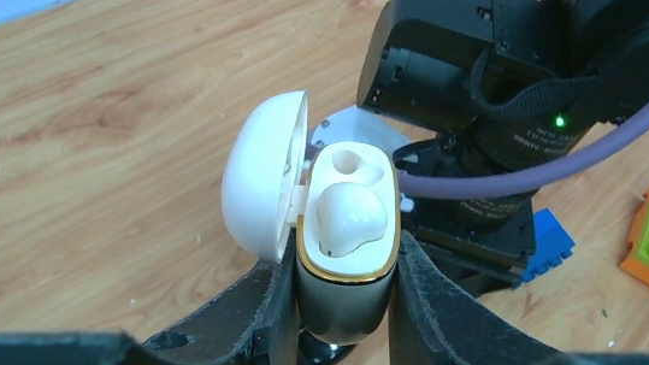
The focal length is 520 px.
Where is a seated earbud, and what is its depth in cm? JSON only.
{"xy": [352, 210], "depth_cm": 10.8}
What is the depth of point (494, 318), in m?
0.090
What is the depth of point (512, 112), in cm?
23.6
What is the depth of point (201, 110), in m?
0.470
